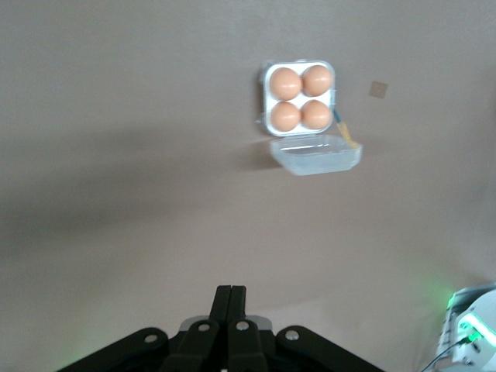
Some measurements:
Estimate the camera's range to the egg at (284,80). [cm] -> roughly 40.1 centimetres
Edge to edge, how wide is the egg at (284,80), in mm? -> roughly 44 millimetres
